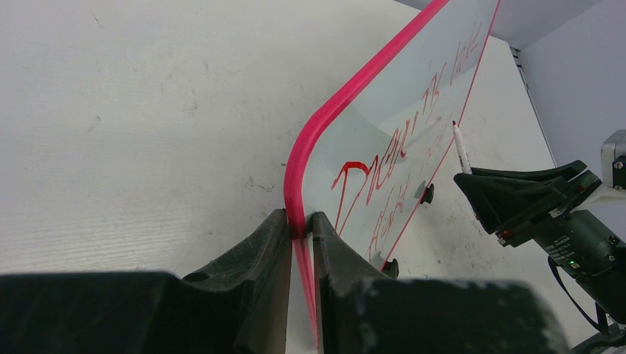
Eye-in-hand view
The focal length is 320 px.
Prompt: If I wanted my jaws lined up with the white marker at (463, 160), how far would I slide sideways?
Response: I'd say 19.4 cm right.

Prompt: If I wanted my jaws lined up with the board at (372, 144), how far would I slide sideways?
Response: I'd say 3.9 cm right.

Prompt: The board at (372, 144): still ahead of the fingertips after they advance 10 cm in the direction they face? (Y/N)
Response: N

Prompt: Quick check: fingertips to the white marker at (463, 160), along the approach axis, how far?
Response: I'd say 19.3 cm.

